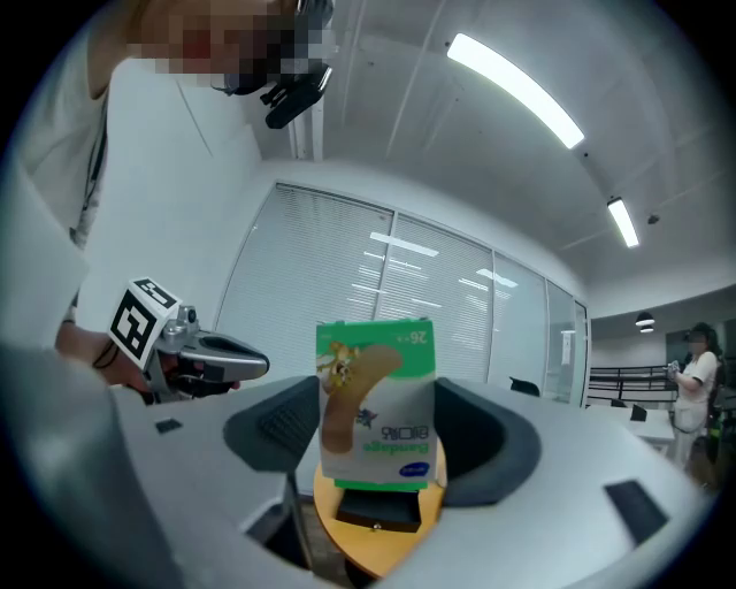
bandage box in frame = true
